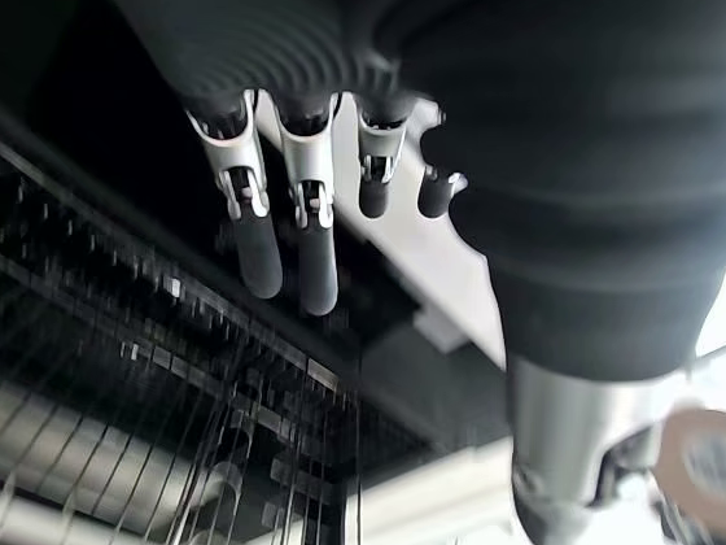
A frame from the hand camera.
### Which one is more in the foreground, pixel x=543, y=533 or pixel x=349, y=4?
pixel x=349, y=4

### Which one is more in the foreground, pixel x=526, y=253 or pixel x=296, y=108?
pixel x=526, y=253

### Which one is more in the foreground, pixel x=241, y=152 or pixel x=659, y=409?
pixel x=659, y=409

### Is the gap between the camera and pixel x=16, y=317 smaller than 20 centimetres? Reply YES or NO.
NO

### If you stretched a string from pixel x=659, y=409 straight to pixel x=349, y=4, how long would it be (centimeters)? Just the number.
9.4

